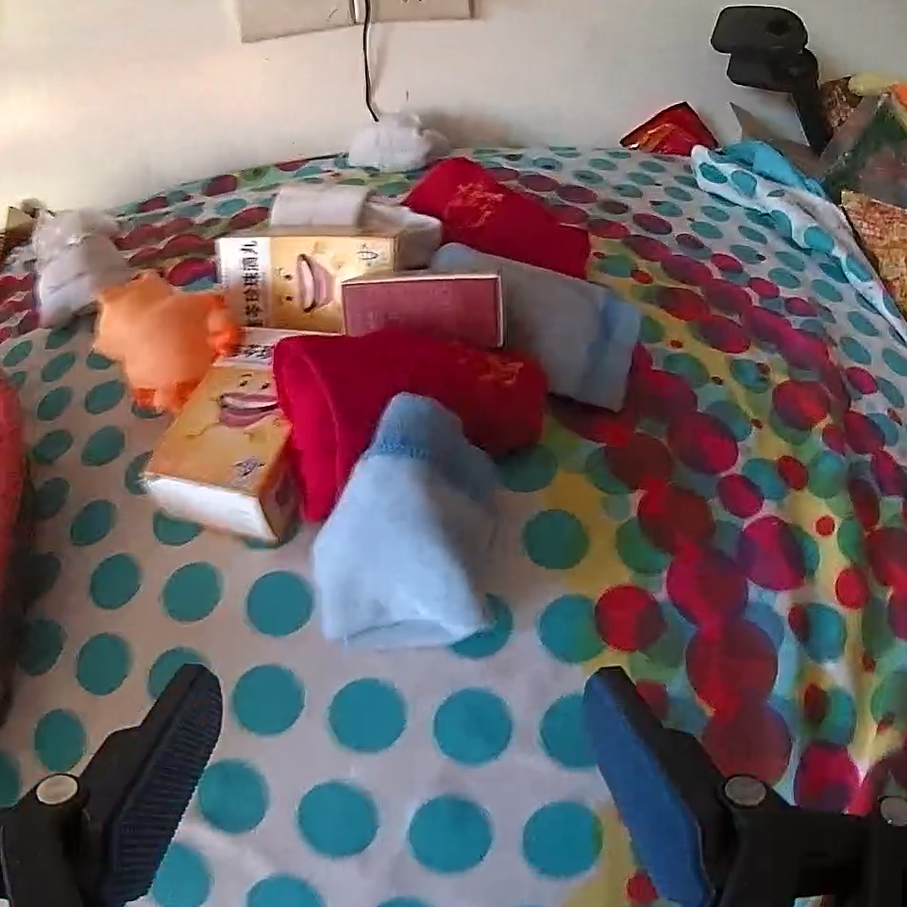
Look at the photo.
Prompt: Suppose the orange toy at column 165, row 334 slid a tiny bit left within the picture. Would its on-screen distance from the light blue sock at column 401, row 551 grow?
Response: yes

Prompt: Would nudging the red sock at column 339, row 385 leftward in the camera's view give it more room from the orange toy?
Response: no

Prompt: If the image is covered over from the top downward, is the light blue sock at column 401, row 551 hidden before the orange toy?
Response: no

